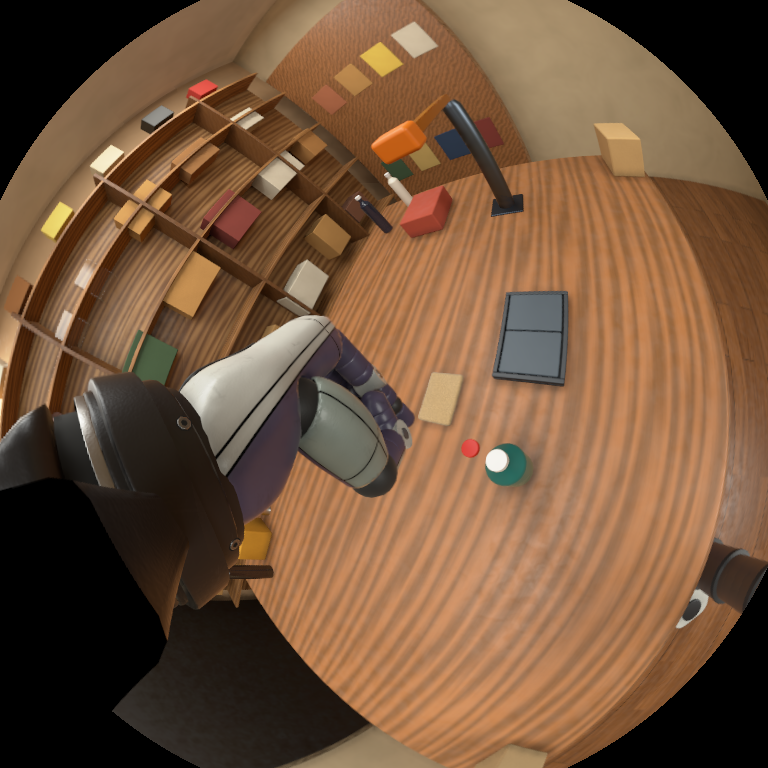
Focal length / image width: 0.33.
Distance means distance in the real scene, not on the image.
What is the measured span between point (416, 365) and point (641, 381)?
62.1 cm

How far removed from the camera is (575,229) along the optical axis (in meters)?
0.553

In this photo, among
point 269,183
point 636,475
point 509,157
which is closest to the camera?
point 636,475

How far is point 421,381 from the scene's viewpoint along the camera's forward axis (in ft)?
2.424

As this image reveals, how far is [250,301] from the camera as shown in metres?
1.391

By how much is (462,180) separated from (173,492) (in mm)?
1566

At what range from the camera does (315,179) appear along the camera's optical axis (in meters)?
1.717

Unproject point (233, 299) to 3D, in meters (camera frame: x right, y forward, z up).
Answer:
(-1.022, 1.471, 0.574)

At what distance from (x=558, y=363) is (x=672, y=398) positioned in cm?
29.8

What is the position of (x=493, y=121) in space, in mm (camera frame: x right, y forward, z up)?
(857, 1109, 2054)

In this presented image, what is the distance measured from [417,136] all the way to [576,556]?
828 millimetres

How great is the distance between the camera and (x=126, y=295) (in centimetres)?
91.7

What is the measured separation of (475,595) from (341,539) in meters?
0.441

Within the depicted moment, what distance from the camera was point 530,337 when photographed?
21.45 inches

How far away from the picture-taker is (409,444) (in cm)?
13.7

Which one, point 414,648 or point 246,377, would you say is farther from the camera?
point 414,648

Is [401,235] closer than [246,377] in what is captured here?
No

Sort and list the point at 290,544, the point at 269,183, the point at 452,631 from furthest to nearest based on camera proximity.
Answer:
the point at 269,183 → the point at 290,544 → the point at 452,631

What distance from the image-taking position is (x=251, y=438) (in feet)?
0.182

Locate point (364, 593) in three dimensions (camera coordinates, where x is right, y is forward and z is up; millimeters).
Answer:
(-56, 565, -603)

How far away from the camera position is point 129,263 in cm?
88.1

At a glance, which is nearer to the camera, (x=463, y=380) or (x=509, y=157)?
(x=463, y=380)

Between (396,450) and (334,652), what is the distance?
96.5cm
